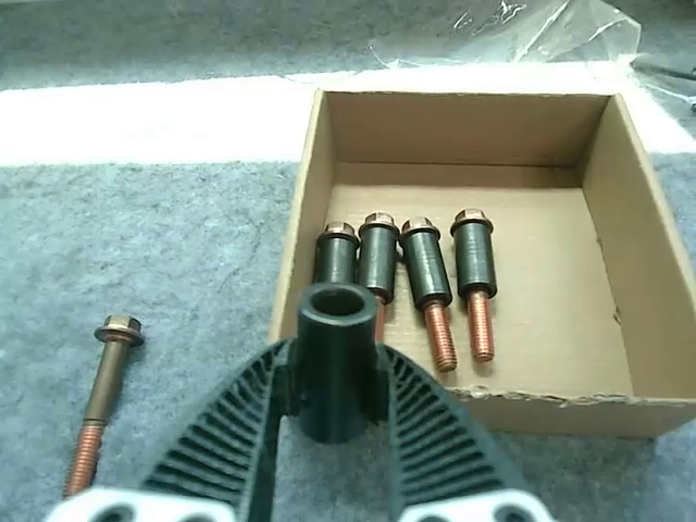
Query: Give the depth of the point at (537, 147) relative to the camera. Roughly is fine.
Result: Approx. 27 centimetres
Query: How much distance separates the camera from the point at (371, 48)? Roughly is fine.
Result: Approx. 36 centimetres
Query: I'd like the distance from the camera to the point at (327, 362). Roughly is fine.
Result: Approx. 11 centimetres
